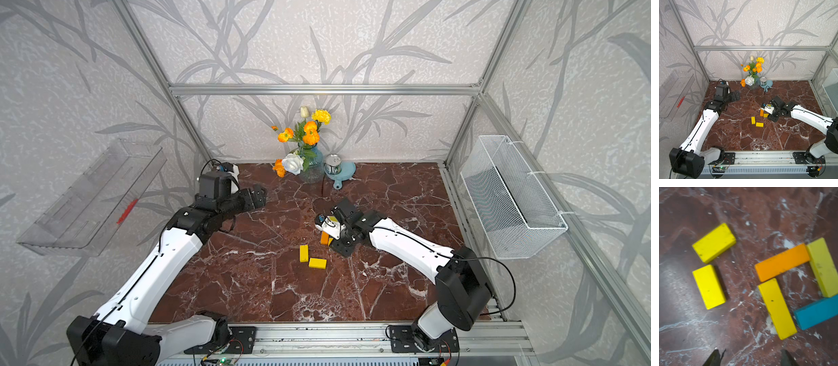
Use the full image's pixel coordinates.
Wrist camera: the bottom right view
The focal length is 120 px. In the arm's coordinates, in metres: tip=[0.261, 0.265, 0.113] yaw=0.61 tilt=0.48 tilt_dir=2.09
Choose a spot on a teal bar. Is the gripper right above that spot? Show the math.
Teal bar: pixel (822, 309)
Where the gripper would land: (747, 319)
Offset right in the image ≈ 0.125 m
Offset up in the image ≈ 0.019 m
Image right, in the arm's axes = (cos(yaw), sin(yaw)) = (cos(0.61), sin(0.61)) = (0.820, 0.573)
Image up, in the arm's axes = (-sin(yaw), cos(yaw)) = (-0.573, 0.820)
Move = offset right × image right + offset up × image up = 0.125 × (0.820, 0.573) + 0.019 × (-0.573, 0.820) = (0.092, 0.087) m
Goal = tip + move = (0.261, 0.265) + (0.092, 0.087) = (0.353, 0.352) m
Length of the move = √(0.092² + 0.087²) = 0.127 m
Lined up (within 0.02 m)? 0.127 ≥ 0.02, so no
